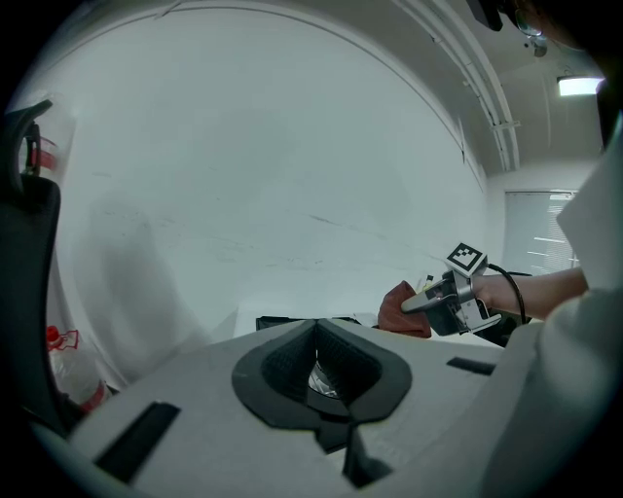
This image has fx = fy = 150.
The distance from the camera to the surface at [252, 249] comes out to 39.7cm.
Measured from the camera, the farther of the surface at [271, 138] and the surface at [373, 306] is the surface at [373, 306].
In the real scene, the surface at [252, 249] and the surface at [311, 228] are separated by 18.6cm, point to point.
